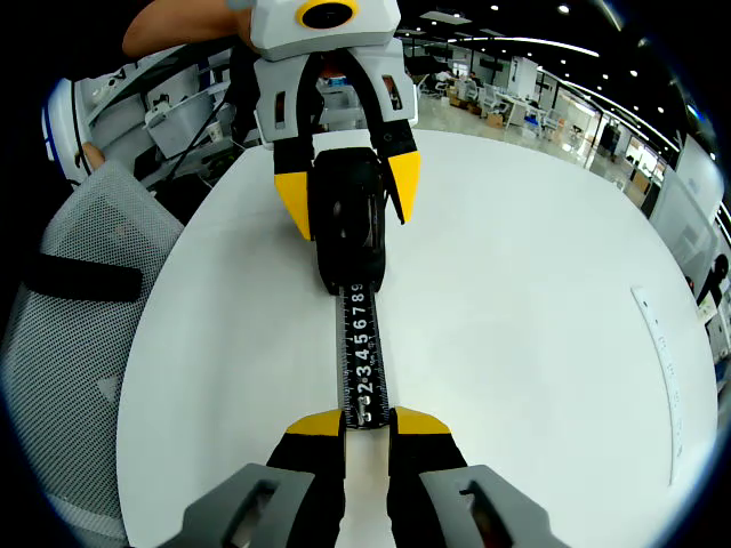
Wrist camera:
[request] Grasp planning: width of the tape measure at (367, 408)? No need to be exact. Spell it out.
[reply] twenty-three millimetres
